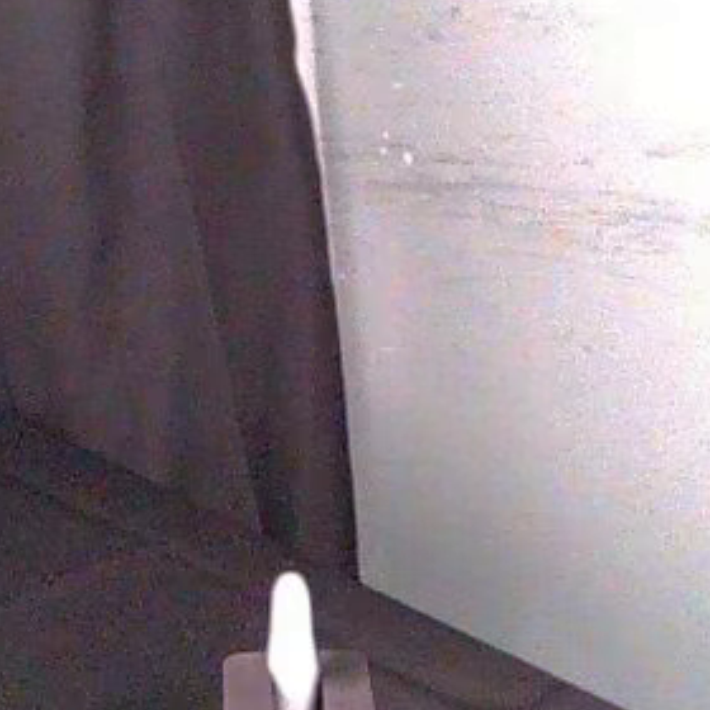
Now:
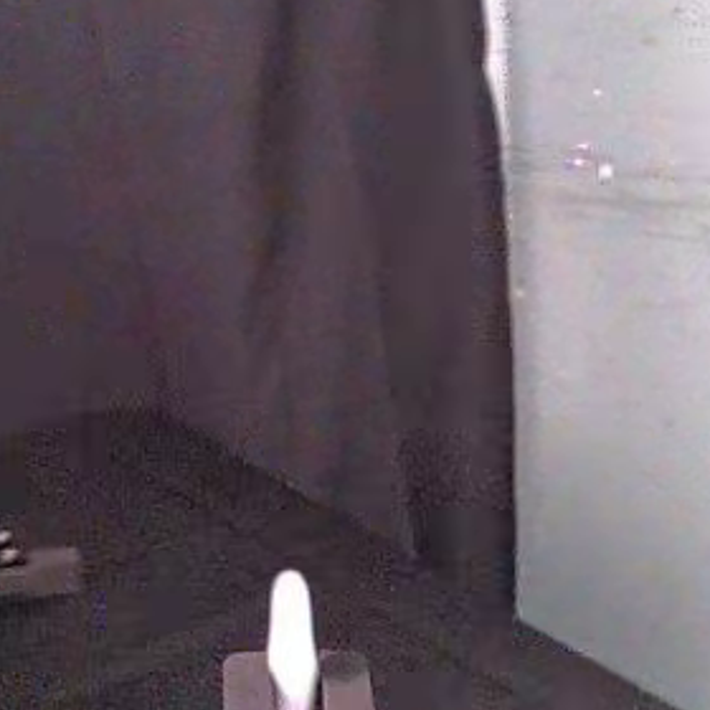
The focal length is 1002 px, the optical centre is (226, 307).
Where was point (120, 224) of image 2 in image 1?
out of view
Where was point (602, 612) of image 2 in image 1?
[434, 570]
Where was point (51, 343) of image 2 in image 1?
out of view
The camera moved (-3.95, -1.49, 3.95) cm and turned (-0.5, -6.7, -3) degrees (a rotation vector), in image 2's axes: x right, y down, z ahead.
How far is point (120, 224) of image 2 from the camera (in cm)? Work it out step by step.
Same point in image 1: out of view, so can't triangulate
Depth ≈ 82.2 cm
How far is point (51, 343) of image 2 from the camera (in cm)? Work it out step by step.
Same point in image 1: out of view, so can't triangulate
Depth ≈ 83.0 cm
